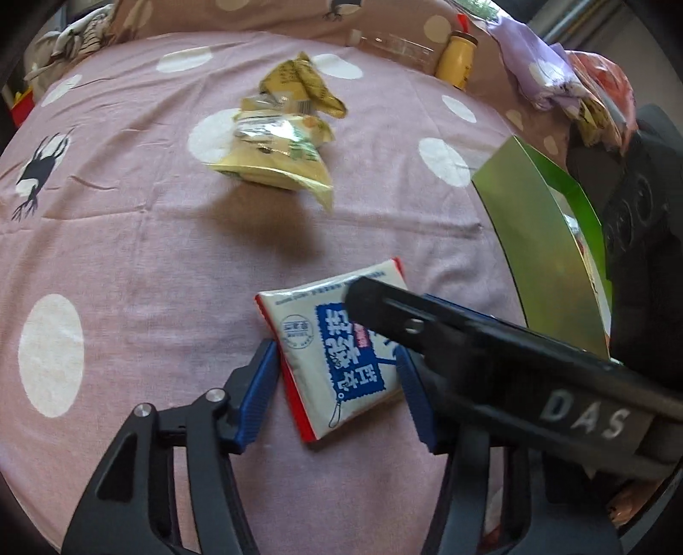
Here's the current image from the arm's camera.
point (497,258) camera depth (cm) = 20.3
distance from camera to point (436,191) (cm) = 20.9
point (400,270) camera distance (cm) = 15.6
farther from viewpoint point (198,372) vs point (380,137) = point (380,137)
